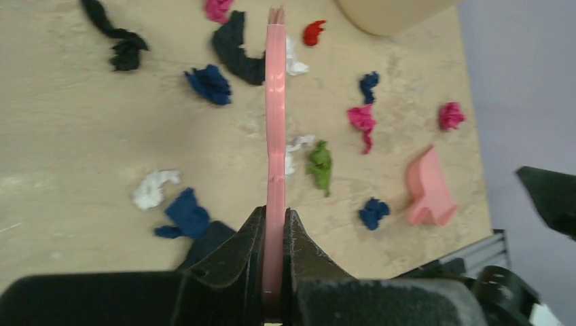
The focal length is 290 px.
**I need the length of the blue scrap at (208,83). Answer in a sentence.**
I'd put the blue scrap at (208,83) at 2.0 in.

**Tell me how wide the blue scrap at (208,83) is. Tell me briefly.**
About 1.4 in.

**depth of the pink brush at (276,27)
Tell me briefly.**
5.9 in or so.

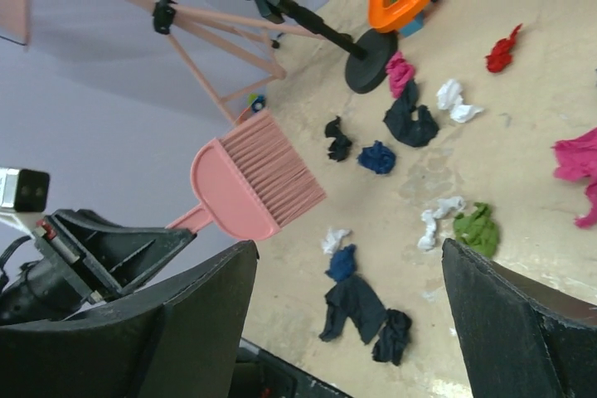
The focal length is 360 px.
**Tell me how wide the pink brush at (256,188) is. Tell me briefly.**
About 5.6 in.

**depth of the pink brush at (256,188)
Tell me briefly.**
15.0 in or so.

